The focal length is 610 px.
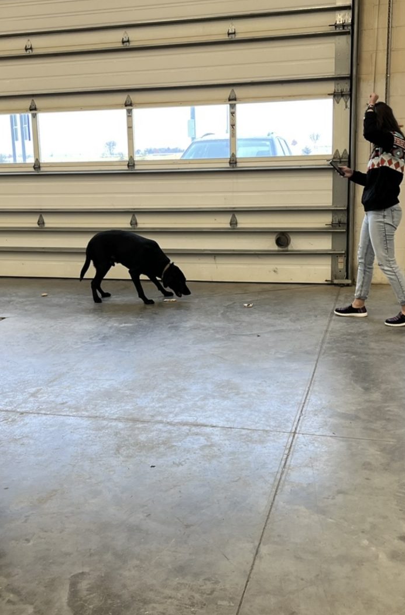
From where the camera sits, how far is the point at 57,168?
795 centimetres

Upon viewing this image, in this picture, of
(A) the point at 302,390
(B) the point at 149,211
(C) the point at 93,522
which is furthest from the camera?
(B) the point at 149,211

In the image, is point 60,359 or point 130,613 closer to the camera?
point 130,613

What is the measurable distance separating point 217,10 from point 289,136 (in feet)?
5.45

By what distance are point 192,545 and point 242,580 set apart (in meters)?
0.27

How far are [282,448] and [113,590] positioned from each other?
124 cm

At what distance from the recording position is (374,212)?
4996 millimetres

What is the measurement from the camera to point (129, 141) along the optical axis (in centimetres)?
762

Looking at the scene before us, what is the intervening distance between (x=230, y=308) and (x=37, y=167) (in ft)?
11.9

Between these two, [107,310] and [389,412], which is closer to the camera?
[389,412]

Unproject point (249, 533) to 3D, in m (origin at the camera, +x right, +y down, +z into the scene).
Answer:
(0.18, 0.86, 2.33)

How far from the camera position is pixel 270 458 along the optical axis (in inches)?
116

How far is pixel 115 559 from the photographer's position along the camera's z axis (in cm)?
220

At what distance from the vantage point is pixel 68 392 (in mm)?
3896

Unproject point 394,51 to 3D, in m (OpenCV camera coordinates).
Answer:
(2.07, -2.76, 6.56)

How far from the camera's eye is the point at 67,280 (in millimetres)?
8003

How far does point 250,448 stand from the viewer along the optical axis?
10.0ft

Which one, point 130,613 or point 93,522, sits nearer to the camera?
point 130,613

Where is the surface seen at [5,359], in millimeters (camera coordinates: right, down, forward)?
(-1523, 400, 4672)

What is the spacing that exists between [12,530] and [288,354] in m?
2.67

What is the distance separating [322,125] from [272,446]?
490 centimetres

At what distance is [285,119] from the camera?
23.1 ft

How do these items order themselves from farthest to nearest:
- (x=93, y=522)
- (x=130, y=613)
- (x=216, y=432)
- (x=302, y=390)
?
(x=302, y=390), (x=216, y=432), (x=93, y=522), (x=130, y=613)
